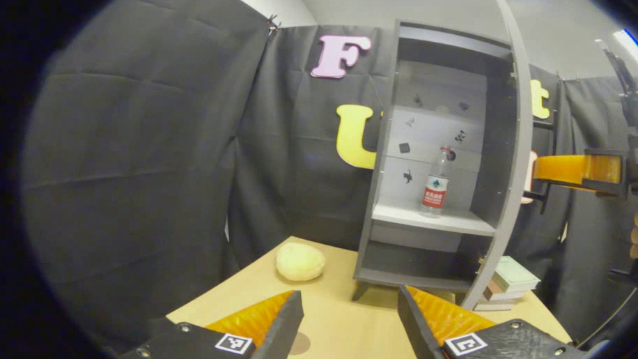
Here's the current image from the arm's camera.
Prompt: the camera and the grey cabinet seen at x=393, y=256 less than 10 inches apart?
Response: no

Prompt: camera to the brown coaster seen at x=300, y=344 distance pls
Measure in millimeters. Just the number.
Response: 423

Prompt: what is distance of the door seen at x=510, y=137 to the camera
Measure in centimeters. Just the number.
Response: 44.2

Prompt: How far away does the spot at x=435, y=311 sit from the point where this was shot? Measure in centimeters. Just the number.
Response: 9.7

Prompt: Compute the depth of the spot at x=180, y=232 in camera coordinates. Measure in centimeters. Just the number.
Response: 86.2

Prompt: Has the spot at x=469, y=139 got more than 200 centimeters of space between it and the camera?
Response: no

